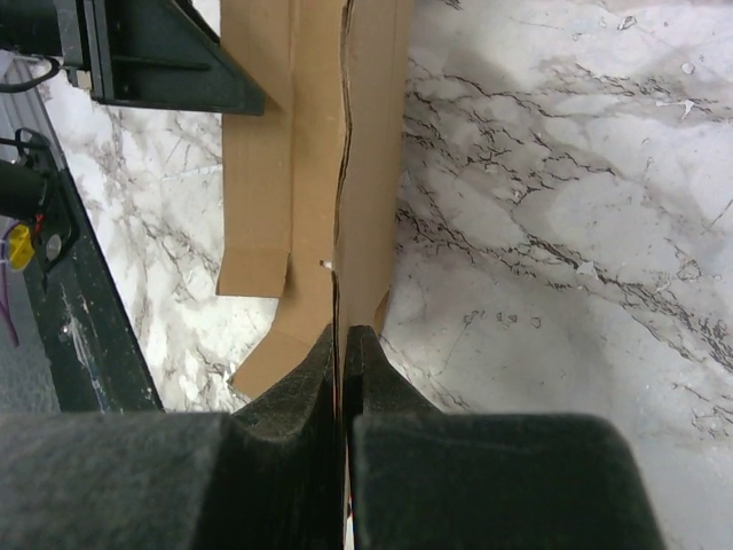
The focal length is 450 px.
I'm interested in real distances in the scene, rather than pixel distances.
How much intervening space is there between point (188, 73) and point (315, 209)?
0.10 meters

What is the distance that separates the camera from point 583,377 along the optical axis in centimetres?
22.2

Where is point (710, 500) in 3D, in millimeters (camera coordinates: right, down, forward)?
(146, 95, 190)

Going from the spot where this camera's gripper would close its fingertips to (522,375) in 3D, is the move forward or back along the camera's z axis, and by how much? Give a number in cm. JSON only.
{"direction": "forward", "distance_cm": 8.7}

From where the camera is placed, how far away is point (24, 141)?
1.928ft

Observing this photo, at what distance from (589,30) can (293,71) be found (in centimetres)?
17.1

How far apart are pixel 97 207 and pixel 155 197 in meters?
0.10

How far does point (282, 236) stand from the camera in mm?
296

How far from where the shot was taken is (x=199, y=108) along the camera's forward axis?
0.26 m

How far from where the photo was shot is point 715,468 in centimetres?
19.1

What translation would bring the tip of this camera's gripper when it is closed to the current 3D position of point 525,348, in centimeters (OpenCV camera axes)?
(9.0, 2.0, 8.9)

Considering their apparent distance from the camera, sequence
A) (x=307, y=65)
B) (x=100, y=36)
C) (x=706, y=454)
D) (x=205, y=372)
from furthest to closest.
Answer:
(x=205, y=372) → (x=307, y=65) → (x=100, y=36) → (x=706, y=454)

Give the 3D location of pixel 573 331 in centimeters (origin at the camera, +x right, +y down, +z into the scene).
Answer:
(10.4, 2.8, 22.7)

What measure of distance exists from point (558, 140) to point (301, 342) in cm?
20.2

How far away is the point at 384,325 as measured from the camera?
0.28 meters

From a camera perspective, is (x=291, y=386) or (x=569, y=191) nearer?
(x=291, y=386)

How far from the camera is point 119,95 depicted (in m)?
0.24

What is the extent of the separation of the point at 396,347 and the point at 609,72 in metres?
0.19

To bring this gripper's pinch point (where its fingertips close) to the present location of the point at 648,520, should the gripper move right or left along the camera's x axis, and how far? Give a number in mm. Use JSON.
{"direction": "right", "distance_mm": 26}

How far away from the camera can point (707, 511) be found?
190 mm

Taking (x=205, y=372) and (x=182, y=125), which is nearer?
(x=205, y=372)

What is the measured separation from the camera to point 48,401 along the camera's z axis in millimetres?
471

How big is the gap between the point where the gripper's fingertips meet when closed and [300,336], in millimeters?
169

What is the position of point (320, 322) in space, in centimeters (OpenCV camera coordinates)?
(-3.3, 3.1, 30.7)

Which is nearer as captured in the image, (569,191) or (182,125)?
(569,191)

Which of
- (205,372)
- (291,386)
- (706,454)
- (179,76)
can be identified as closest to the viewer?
(291,386)

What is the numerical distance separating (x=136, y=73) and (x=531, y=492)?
284mm
